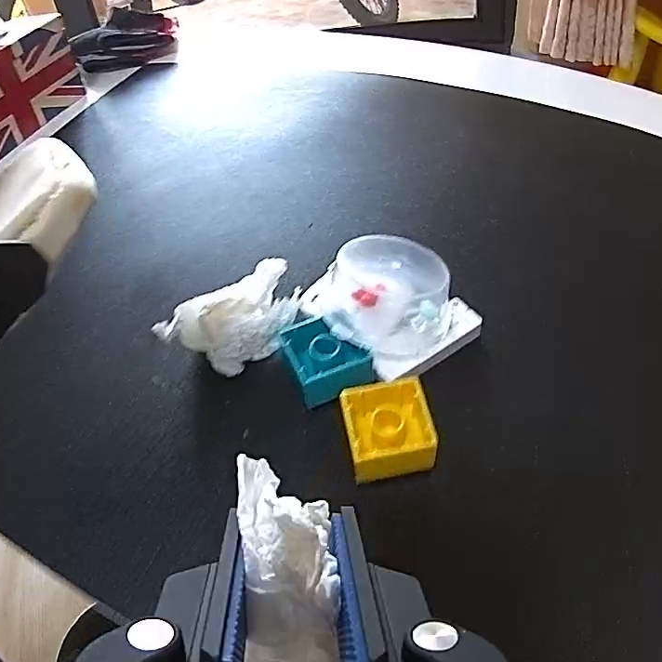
From the camera's view, which side of the white card located at [444, 342] should I push, left or right, to slide it toward the crumpled white tissue?
Answer: right
Scanning the image right to left, which of the white card located at [444, 342] or the crumpled white tissue would the arm reach last?
Answer: the crumpled white tissue
